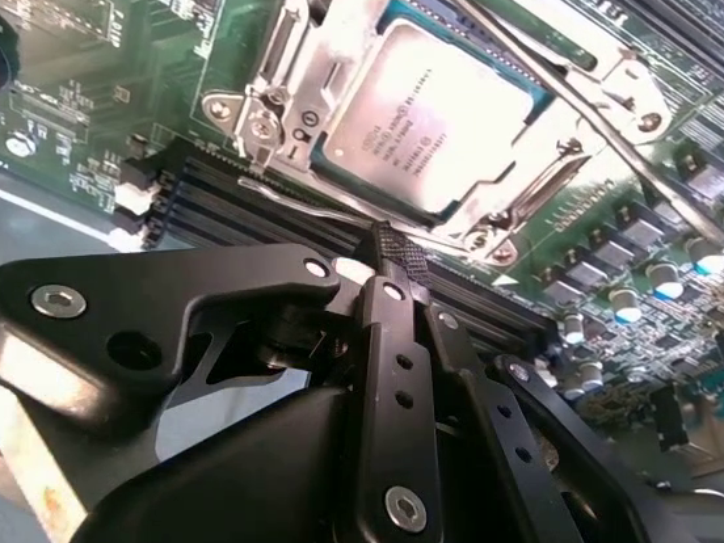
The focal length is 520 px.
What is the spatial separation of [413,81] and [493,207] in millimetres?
44

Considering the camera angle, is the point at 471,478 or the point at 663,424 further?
the point at 663,424

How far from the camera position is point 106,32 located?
0.129 m

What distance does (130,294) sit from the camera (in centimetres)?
7.8

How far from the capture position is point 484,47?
114 millimetres

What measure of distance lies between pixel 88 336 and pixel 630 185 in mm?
133

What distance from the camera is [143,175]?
13.8cm

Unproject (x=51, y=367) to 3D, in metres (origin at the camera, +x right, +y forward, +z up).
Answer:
(-0.038, 0.063, -0.012)

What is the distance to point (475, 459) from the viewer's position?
84mm

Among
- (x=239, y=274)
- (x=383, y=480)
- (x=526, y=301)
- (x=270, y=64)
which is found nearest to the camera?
(x=383, y=480)

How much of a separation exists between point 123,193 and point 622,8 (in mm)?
130

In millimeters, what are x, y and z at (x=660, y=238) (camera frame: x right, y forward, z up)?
(87, 150, 10)

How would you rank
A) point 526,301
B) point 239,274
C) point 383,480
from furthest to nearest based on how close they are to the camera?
point 526,301, point 239,274, point 383,480

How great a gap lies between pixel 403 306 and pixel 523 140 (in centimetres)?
5.1

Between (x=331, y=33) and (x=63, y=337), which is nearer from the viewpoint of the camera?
(x=63, y=337)

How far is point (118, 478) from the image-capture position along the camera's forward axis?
6.3 cm

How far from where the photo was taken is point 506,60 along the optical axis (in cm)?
11.5

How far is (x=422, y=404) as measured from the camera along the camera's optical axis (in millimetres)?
84

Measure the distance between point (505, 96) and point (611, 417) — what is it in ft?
0.554

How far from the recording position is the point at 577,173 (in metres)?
0.137

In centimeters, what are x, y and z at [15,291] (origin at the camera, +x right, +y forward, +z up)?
(-4.5, 6.7, -0.3)

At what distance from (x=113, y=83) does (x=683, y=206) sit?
0.155 meters

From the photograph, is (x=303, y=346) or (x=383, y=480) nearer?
(x=383, y=480)
